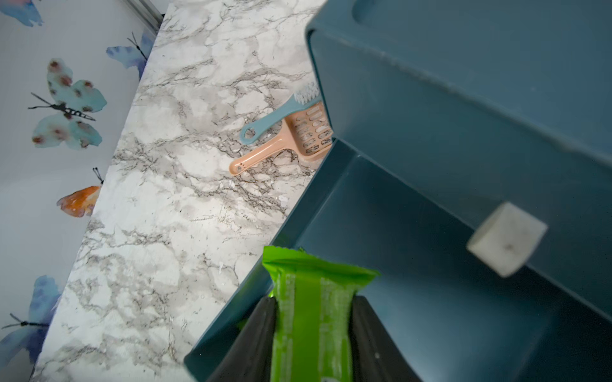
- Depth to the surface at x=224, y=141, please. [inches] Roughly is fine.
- 14 inches
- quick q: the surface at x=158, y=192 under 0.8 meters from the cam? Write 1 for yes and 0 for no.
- 1
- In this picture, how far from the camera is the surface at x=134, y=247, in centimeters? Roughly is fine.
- 34 centimeters
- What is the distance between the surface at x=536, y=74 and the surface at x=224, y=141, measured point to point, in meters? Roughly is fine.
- 0.36 meters
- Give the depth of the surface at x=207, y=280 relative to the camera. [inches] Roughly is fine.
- 12 inches
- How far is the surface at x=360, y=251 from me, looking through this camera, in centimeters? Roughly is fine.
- 19 centimeters
